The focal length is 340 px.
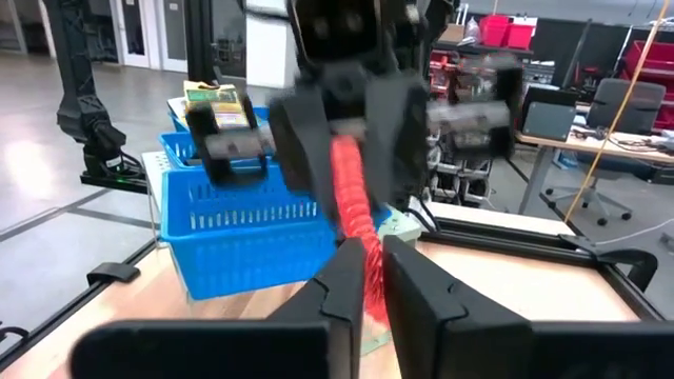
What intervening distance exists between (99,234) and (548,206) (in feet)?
10.78

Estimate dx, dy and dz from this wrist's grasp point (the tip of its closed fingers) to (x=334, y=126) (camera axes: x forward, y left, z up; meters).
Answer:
(0.073, 0.013, 0.053)

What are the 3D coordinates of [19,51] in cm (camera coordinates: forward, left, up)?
(515.2, 488.4, 216.1)

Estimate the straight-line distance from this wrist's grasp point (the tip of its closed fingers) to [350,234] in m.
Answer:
0.008

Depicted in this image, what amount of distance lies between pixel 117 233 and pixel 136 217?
19.4 centimetres

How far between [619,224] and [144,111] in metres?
4.98

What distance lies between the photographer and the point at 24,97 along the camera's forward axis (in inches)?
171.92

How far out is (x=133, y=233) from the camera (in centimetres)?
197.4

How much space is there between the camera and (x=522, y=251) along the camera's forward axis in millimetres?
597

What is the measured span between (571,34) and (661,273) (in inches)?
128.99

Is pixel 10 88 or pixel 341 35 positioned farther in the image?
pixel 10 88

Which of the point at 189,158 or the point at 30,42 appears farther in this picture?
the point at 30,42

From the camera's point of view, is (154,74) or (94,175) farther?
(154,74)

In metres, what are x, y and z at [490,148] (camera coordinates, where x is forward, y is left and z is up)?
(0.202, -0.090, 0.026)

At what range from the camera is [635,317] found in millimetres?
481

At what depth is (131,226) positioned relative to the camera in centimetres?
204.2

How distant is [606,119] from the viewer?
8.797 feet

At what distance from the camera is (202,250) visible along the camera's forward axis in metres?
0.20

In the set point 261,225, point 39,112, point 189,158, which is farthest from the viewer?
point 39,112

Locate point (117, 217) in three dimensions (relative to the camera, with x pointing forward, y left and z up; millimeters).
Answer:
(2113, 1388, -158)

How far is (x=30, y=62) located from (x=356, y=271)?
288.17 inches

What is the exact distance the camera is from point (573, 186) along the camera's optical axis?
3266 mm

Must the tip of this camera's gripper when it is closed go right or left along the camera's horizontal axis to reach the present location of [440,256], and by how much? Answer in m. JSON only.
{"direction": "right", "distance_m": 0.164}

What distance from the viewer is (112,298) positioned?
0.42 m

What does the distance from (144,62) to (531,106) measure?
572.4 cm

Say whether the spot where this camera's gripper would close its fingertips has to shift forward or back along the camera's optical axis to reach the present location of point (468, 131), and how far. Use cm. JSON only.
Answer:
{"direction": "forward", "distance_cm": 8.6}

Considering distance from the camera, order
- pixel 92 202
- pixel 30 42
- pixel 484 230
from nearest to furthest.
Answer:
pixel 484 230 → pixel 92 202 → pixel 30 42
